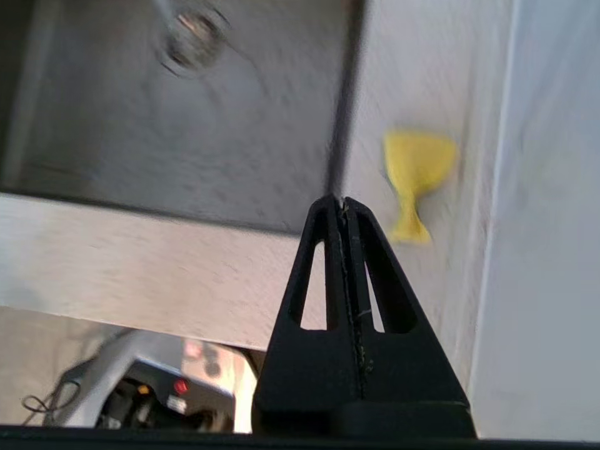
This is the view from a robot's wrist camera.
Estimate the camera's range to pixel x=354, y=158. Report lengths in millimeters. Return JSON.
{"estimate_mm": 371}
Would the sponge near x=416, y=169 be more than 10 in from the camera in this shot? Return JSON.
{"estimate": true}
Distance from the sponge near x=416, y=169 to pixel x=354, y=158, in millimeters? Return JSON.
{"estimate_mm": 57}
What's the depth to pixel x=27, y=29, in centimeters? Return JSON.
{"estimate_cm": 59.0}
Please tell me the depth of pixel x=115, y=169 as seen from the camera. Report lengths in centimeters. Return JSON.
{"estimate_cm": 61.2}
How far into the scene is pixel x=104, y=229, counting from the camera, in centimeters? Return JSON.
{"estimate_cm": 37.8}
